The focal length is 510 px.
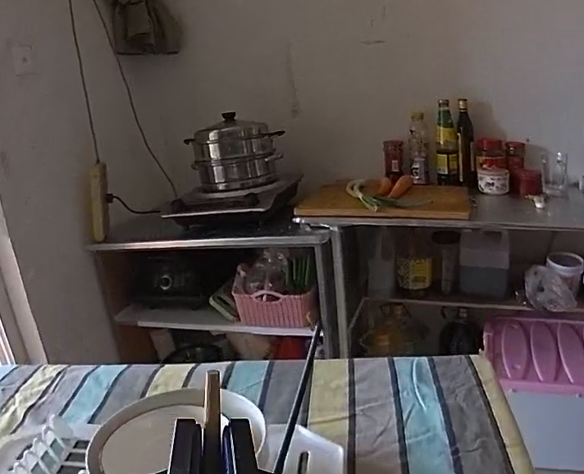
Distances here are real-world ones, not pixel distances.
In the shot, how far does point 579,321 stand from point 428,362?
3.249ft

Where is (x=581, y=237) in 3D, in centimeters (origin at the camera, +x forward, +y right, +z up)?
(131.3, 85.9, 2.8)

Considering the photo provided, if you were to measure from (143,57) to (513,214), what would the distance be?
1.183 meters

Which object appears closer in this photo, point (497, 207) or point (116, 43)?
point (497, 207)

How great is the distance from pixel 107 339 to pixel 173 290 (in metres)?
0.249

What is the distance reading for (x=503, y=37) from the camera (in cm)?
129.6

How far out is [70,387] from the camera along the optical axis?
0.564m

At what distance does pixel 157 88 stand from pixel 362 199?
779 mm

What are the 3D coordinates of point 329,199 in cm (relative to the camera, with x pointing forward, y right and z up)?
(125.6, 9.4, 9.3)

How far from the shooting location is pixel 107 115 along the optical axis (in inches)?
55.63

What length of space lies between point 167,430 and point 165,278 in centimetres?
108.2

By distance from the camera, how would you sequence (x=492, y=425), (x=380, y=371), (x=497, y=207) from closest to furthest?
(x=492, y=425) → (x=380, y=371) → (x=497, y=207)

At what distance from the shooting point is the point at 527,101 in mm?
1332

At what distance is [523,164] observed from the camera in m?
1.336

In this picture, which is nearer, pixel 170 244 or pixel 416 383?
pixel 416 383

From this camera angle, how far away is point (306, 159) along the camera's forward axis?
59.54 inches

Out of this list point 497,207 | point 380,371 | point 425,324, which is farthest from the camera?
point 425,324

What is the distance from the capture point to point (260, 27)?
4.660 ft

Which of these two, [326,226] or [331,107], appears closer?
[326,226]

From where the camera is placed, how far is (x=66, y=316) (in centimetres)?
125.0

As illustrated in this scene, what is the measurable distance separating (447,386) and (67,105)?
1.203 metres

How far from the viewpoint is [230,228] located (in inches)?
48.55

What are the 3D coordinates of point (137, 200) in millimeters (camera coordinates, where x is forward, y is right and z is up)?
(1520, -476, 120)
